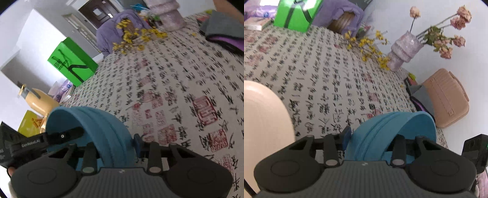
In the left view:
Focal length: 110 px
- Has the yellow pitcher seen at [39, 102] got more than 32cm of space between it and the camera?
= yes
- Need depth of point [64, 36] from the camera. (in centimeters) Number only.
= 205.2
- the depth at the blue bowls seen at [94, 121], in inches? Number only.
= 4.2
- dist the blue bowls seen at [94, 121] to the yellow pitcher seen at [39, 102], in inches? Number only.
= 26.8
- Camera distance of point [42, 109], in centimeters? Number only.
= 60.2
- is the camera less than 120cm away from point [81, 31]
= no
